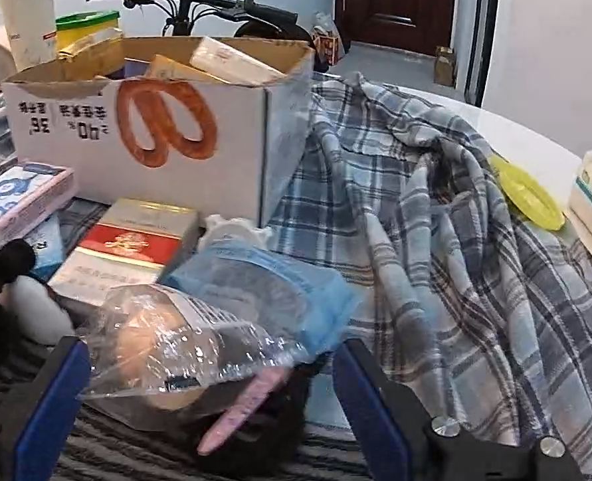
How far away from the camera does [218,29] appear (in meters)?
1.670

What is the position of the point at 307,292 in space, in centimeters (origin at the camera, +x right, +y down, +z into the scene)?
(0.5, 2.1, 16.6)

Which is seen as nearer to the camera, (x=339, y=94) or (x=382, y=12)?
(x=339, y=94)

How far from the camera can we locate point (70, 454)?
0.114 m

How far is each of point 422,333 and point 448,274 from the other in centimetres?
5.7

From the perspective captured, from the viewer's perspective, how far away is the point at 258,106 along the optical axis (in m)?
0.195

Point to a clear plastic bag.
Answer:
(183, 343)

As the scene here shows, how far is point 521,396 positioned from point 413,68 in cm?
375.6

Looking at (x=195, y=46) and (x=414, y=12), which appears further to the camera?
(x=414, y=12)

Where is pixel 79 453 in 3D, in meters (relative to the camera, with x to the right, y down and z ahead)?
(-0.073, 0.077, 0.116)

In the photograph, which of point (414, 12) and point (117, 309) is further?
point (414, 12)

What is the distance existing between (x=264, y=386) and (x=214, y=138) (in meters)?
0.131

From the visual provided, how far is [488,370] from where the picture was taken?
0.172 meters

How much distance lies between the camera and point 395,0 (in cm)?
344.8

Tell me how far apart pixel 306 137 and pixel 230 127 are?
15.7cm

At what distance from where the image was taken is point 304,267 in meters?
0.177

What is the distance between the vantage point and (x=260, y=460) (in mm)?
133

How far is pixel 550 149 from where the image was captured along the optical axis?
1.421ft
